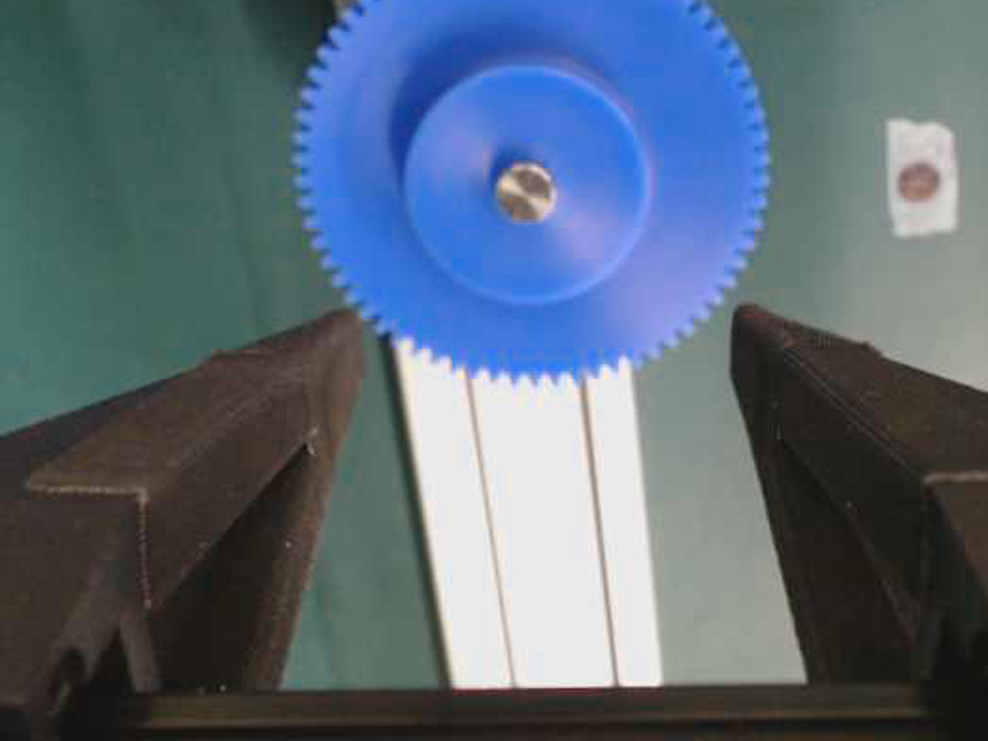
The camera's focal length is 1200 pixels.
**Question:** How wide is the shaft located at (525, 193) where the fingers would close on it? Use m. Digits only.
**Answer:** 0.010

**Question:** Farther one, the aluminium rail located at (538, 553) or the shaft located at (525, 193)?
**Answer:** aluminium rail

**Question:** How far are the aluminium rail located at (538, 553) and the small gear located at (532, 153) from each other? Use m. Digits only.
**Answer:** 0.187

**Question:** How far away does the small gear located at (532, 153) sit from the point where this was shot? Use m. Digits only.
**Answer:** 0.212

